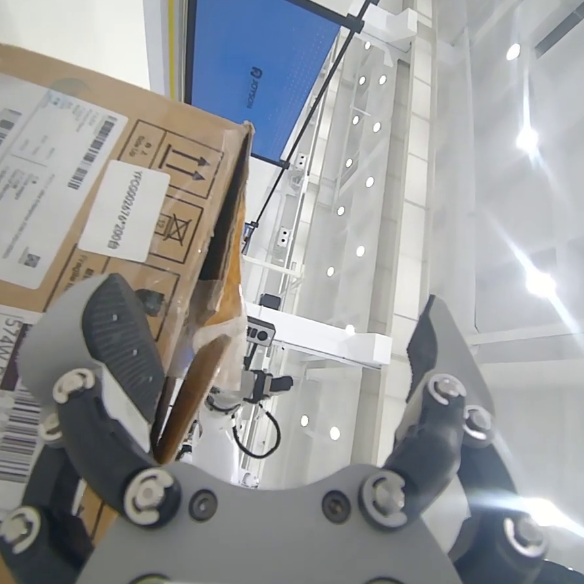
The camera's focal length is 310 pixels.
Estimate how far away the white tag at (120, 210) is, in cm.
13.8
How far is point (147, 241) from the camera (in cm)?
14.0
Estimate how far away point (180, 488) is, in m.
0.062
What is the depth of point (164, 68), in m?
2.147
